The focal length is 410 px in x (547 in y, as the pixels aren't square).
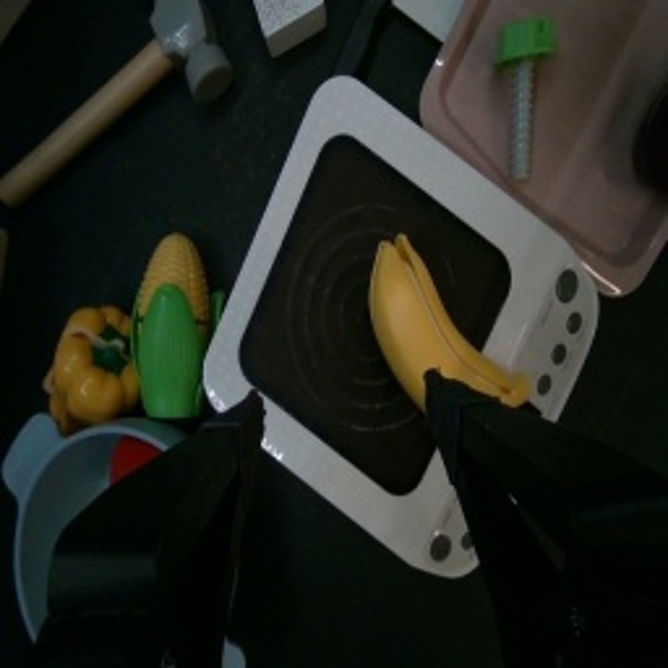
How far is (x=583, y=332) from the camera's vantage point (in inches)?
8.68

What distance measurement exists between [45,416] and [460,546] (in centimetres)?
26.2

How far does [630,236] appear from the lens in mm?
236

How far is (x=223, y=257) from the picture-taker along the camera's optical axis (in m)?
0.252

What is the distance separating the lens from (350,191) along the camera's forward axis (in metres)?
0.222

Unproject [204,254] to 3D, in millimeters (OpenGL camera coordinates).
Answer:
(-81, 38, -253)

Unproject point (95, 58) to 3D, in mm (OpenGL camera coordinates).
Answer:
(-152, 133, -257)

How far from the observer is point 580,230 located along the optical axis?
0.786ft

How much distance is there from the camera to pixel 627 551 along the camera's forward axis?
0.234ft

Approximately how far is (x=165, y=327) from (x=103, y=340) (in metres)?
0.046

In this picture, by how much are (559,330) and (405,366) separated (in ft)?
0.292

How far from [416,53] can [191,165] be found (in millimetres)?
146

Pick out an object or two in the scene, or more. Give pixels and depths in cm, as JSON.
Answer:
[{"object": "yellow pepper", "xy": [92, 366], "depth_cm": 22.6}, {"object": "banana", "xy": [418, 319], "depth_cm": 19.7}, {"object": "white-rimmed scale", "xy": [319, 163], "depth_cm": 22.2}, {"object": "grey bowl", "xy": [53, 484], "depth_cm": 23.3}, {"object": "corn cob", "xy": [170, 319], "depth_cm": 21.8}]

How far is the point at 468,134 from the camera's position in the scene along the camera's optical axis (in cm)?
24.0

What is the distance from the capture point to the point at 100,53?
0.842 feet
